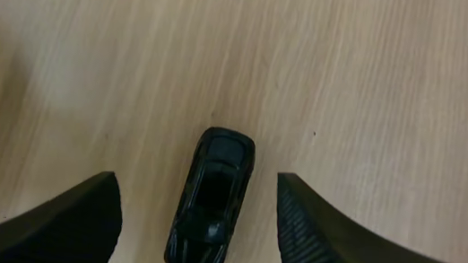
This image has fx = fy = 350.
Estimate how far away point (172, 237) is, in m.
0.15
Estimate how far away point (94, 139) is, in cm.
17.3
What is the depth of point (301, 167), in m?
0.18
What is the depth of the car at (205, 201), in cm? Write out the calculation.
True span ≈ 2.7 cm
Edges: (182, 194), (238, 211)
Span in pixels = √((238 - 182)² + (211 - 194)²) = 59 px
Distance from the camera = focal length × true span / span in pixels = 350 × 2.7 / 59 = 16.0 cm
